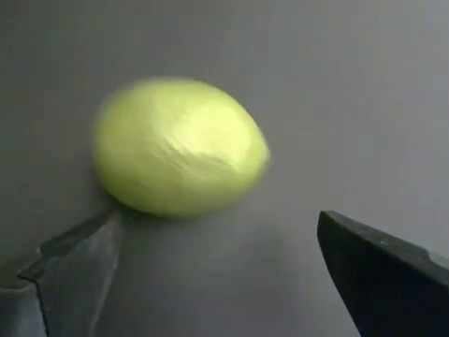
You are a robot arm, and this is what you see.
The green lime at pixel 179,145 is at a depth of 9.1cm.
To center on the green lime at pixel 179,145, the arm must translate left.
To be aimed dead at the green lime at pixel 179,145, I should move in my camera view up.
